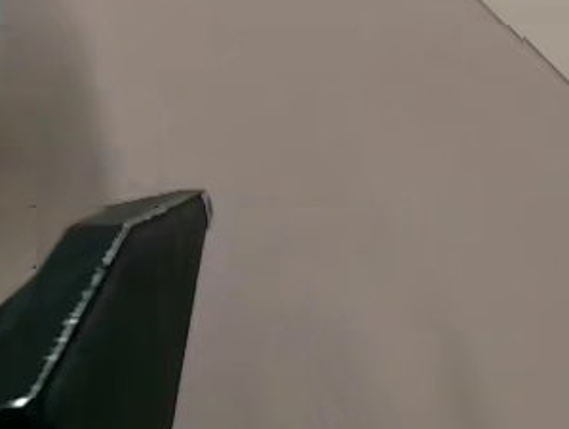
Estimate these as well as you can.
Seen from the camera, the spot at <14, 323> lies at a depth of 7 centimeters.
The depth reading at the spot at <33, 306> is 7 centimeters.
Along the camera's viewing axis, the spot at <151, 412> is 8 centimeters out.
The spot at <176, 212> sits 9 centimeters from the camera.
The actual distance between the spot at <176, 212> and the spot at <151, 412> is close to 2 centimeters.
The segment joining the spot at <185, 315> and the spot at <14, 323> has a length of 3 centimeters.
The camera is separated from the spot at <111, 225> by 8 centimeters.
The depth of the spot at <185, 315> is 9 centimeters.
